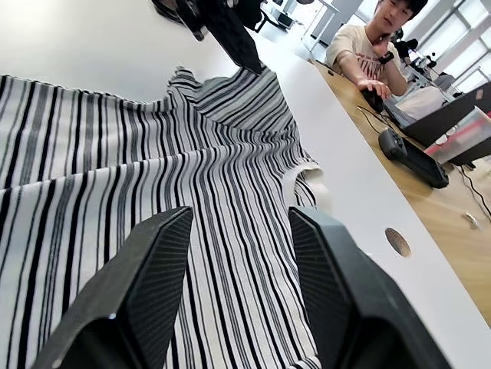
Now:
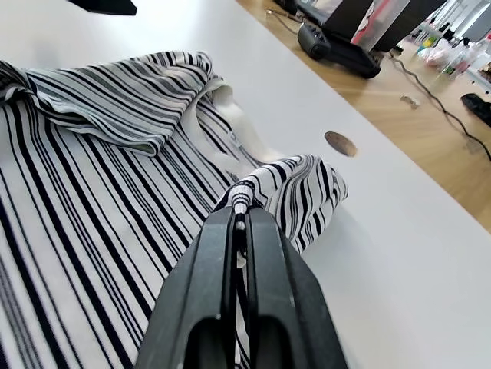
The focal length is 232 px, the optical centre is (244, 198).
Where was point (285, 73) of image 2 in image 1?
[361, 165]
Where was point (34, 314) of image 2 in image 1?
[187, 288]
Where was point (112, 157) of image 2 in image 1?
[237, 200]
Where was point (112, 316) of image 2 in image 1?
[224, 308]
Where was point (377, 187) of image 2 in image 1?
[420, 292]
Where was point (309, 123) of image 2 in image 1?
[373, 215]
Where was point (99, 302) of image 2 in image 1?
[219, 296]
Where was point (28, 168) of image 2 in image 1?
[195, 194]
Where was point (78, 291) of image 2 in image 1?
[210, 284]
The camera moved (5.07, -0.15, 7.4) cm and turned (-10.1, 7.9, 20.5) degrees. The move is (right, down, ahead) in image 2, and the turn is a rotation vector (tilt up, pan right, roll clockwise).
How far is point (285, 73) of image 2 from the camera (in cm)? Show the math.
Same point in image 1: (361, 165)
Lens distortion: small
Corrected for the turn = (361, 165) rotated by (10.1, -7.9, -20.5) degrees = (303, 91)
Disparity in x = 303 − 285 = 18 px
Pixels from centre = 303 − 244 = 59 px
Depth = (focal length × move right − pixels from centre × move ahead) ÷ disparity = (232 × 5.07 − 59 × 7.4) ÷ 18 = (1176.24 − 436.6) ÷ 18 = 739.64 ÷ 18 = 41.1 cm
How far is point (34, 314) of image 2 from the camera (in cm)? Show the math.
Same point in image 1: (187, 288)
Lens distortion: small
Corrected for the turn = (187, 288) rotated by (10.1, -7.9, -20.5) degrees = (185, 266)
Disparity in x = 185 − 34 = 151 px
Pixels from centre = 185 − 244 = -59 px
Depth = (focal length × move right − pixels from centre × move ahead) ÷ disparity = (232 × 5.07 − (-59) × 7.4) ÷ 151 = (1176.24 − (-436.6)) ÷ 151 = 1612.84 ÷ 151 = 10.7 cm
